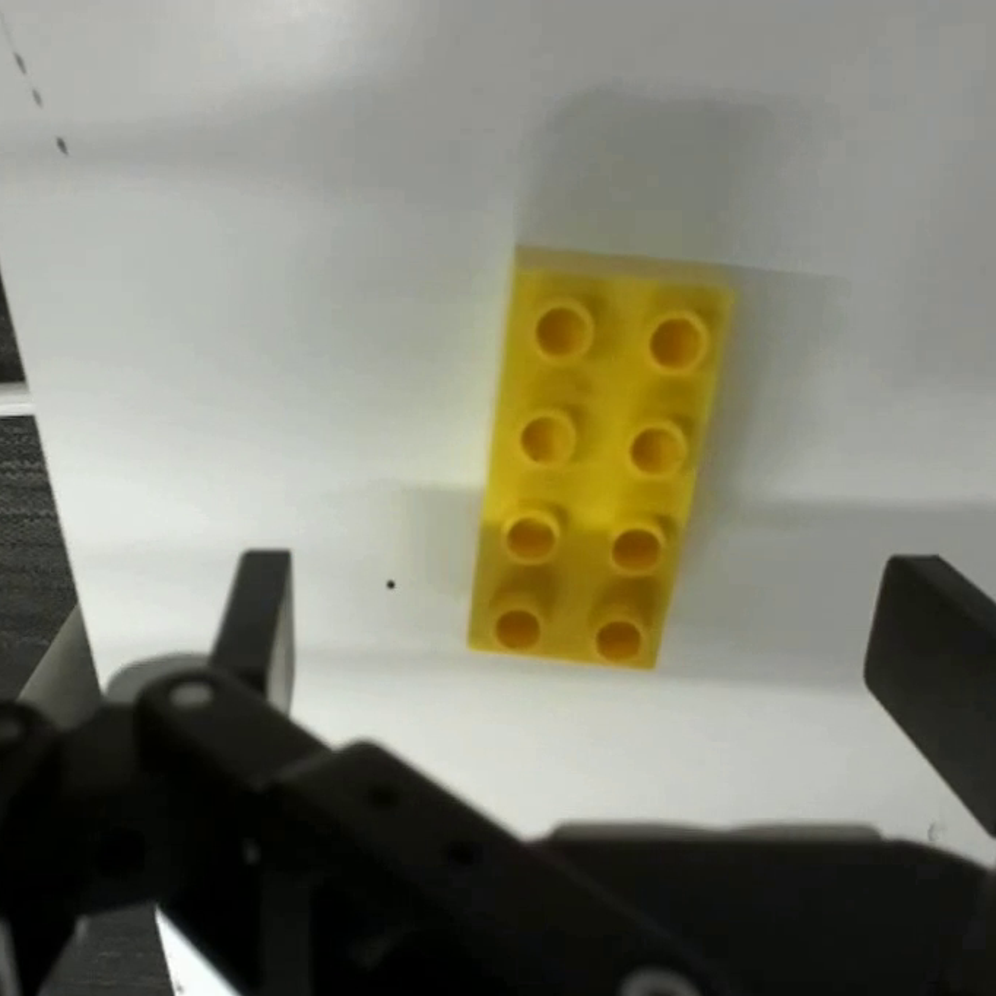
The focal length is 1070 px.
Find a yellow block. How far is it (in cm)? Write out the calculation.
Position in the image: (615, 319)
Edge pixels: (490, 444), (696, 472)
Apparent size = √((696 - 490)² + (472 - 444)²) = 208 px
Real size ≈ 3.1 cm
Distance from the camera = focal length × real size / apparent size = 1070 × 3.1 / 208 = 15.9 cm
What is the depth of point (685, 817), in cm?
21.6
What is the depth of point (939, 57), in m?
0.155
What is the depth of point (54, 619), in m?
1.203
